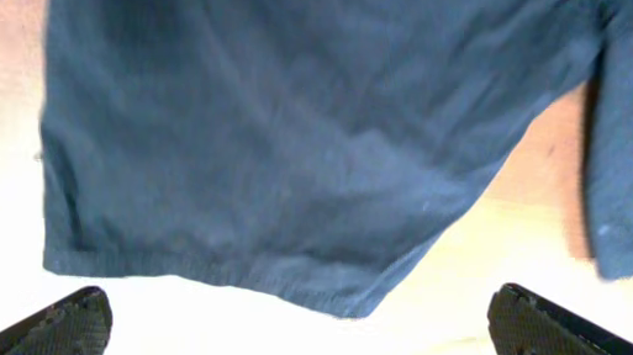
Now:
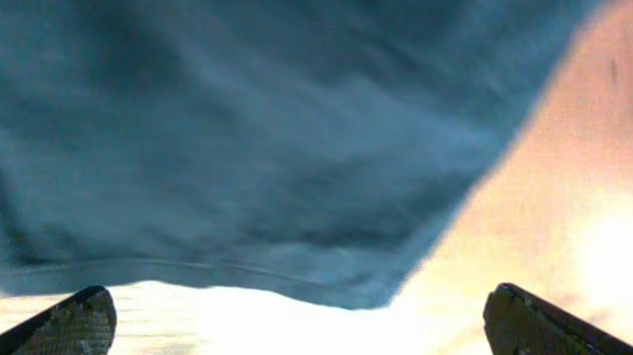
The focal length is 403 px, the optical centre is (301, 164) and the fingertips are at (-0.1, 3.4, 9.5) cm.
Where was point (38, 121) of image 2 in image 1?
[111, 128]
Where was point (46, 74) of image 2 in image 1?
[129, 92]
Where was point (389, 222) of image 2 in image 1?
[378, 247]
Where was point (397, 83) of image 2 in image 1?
[398, 139]
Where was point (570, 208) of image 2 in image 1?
[509, 255]
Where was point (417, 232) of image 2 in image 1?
[399, 258]
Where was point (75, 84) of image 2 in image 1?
[148, 103]
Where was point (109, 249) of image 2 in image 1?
[146, 244]
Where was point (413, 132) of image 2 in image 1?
[406, 178]
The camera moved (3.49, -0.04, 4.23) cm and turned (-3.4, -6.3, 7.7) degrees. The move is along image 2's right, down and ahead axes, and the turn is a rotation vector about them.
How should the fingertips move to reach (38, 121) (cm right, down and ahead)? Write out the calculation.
Same point in image 1: (111, 128)
Lens distortion: small
Without the rotation = (111, 128) rotated by (3.4, 6.3, -7.7) degrees = (157, 128)
Shift in x = 157 - 38 = 119 px
Pixels from centre = 157 - 301 = -144 px
Depth = (focal length * move right - pixels from centre * move ahead) / shift = (403 * 3.49 - (-144) * 4.23) / 119 = (1406.47 - (-609.12)) / 119 = 2015.59 / 119 = 16.9 cm
Right of the camera = (x - centre x) * depth / focal length = (38 - 301) * 16.9 / 403 = -11.0 cm
Down from the camera = (y - centre y) * depth / focal length = (121 - 164) * 16.9 / 403 = -1.8 cm
Offset = (right, down, depth) - fingertips = (-11.0, -1.8, 16.9) - (-0.1, 3.4, 9.5) = (-10.9, -5.2, 7.4) cm
If I closed now, would that point be between the fingertips? no
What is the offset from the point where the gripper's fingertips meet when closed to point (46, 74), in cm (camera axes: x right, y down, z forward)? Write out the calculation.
Same point in image 1: (129, 92)
Lens distortion: small
Without the rotation = (129, 92) rotated by (3.4, 6.3, -7.7) degrees = (168, 91)
Shift in x = 168 - 46 = 122 px
Pixels from centre = 168 - 301 = -133 px
Depth = (focal length * move right - pixels from centre * move ahead) / shift = (403 * 3.49 - (-133) * 4.23) / 122 = (1406.47 - (-562.59)) / 122 = 1969.06 / 122 = 16.1 cm
Right of the camera ≈ -10.4 cm
Down from the camera ≈ -3.7 cm
Offset = (right, down, depth) - fingertips = (-10.4, -3.7, 16.1) - (-0.1, 3.4, 9.5) = (-10.3, -7.1, 6.6) cm
If I closed now, would that point be between the fingertips? no
